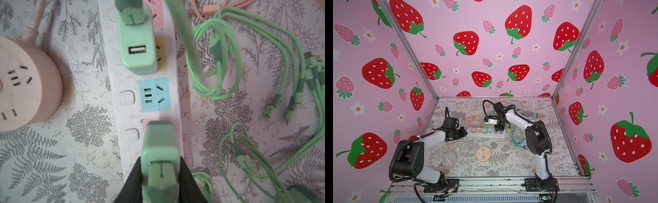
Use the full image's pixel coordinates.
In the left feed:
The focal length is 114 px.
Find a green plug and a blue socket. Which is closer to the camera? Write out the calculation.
Green plug: pixel (159, 140), depth ≈ 7.5 cm
Blue socket: pixel (154, 95), depth ≈ 13.0 cm
Compare the depths: 7.5 < 13.0
Closer: green plug
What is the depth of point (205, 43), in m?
0.155
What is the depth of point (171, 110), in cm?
13.3
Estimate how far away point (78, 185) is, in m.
0.174
